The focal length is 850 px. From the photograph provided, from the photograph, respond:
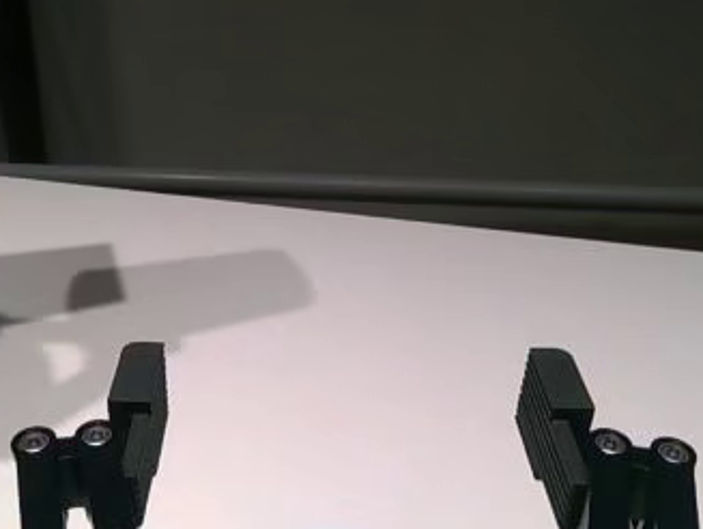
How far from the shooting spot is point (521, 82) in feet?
3.002

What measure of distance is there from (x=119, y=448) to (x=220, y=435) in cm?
17.5

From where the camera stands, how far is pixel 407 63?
910mm

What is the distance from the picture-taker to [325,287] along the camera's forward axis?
41.1cm

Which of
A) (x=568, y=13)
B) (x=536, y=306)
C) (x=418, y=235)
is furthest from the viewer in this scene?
(x=568, y=13)

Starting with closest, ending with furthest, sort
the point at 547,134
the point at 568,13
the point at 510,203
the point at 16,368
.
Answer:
the point at 16,368
the point at 510,203
the point at 568,13
the point at 547,134

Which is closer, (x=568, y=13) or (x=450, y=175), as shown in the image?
(x=568, y=13)

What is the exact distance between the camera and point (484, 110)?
935mm

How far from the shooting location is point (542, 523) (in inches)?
11.34

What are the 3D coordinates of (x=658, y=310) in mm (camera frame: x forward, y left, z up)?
(402, -141, -21)

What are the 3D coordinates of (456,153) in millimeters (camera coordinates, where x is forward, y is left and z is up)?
(963, -116, 124)

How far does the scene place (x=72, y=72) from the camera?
37.20 inches

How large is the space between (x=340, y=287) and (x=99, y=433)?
0.266 m

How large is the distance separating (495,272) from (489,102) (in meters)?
0.537

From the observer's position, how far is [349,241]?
44.9 cm

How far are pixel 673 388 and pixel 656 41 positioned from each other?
627mm

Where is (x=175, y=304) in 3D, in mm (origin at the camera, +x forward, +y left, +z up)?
(393, 83, -19)

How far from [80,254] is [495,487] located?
0.801ft

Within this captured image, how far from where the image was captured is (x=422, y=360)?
0.362m

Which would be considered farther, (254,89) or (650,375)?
(254,89)

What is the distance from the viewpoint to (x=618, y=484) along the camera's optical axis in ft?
0.470

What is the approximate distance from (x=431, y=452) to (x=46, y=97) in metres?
0.811

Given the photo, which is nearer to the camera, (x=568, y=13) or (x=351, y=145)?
(x=568, y=13)
